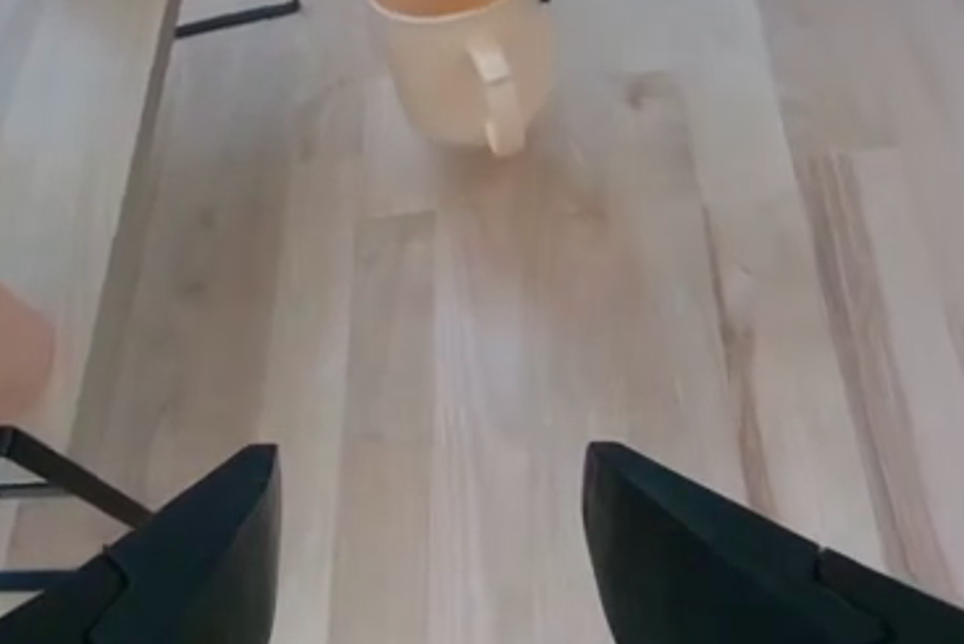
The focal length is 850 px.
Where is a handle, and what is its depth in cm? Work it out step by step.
Location: (505, 130)
Edge pixels: (485, 40), (510, 152)
Size in pixels = sqrt((510 - 485)^2 + (152 - 40)^2) = 115 px
True size: about 6.0 cm
Depth = focal length * true size / size in pixels = 850 * 6.0 / 115 = 44.3 cm
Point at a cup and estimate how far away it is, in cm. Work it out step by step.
Location: (466, 24)
Edge pixels: (388, 66), (545, 13)
Size in pixels = sqrt((545 - 388)^2 + (66 - 13)^2) = 166 px
True size: about 8.5 cm
Depth = focal length * true size / size in pixels = 850 * 8.5 / 166 = 43.5 cm
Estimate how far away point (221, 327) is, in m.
0.494
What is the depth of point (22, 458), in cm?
27.3
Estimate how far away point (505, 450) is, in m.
0.408
